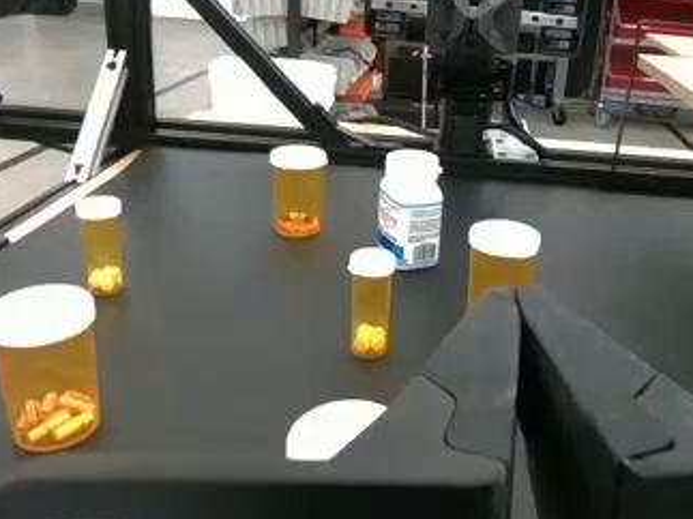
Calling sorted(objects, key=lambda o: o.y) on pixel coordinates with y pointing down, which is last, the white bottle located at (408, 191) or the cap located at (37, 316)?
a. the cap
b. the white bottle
a
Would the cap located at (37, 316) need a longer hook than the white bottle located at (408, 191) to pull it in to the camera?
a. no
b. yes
a
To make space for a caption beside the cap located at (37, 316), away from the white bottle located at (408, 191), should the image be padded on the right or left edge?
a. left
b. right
a
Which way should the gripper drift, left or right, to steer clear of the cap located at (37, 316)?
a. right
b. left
a
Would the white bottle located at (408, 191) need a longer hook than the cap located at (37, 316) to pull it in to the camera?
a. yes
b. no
a
